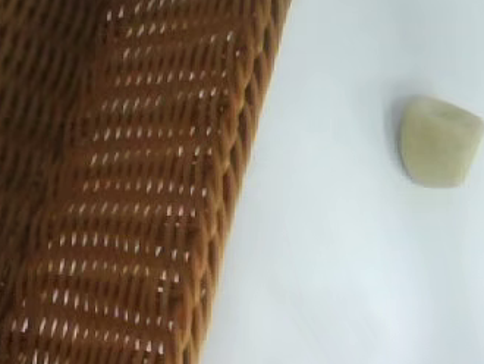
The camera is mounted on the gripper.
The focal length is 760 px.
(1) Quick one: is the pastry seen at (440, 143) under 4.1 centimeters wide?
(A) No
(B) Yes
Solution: (A)
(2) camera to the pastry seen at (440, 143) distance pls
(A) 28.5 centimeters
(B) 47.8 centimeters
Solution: (B)
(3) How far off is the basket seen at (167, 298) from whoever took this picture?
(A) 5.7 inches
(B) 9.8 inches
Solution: (B)
